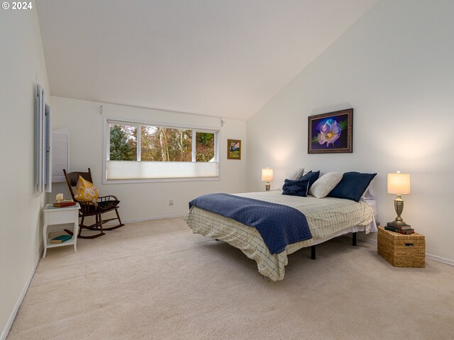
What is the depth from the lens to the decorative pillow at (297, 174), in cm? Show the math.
Edge pixels: (291, 179), (304, 168)
True size parallel to the image plane ≈ 29.9 cm
Apparent size = √((304 − 291)² + (179 − 168)²) = 17 px
Focal length ≈ 240 px
Distance = focal length × true size ÷ apparent size = 240 × 29.9 ÷ 17 = 422.1 cm
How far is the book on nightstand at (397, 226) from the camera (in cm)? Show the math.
Edge pixels: (386, 224), (411, 226)
True size parallel to the image plane ≈ 27.5 cm
Apparent size = √((411 − 386)² + (226 − 224)²) = 25 px
Distance = focal length × true size ÷ apparent size = 240 × 27.5 ÷ 25 = 264.0 cm
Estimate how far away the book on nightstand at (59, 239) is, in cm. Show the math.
Edge pixels: (50, 243), (72, 235)
True size parallel to the image plane ≈ 29.3 cm
Apparent size = √((72 − 50)² + (243 − 235)²) = 23 px
Distance = focal length × true size ÷ apparent size = 240 × 29.3 ÷ 23 = 305.7 cm
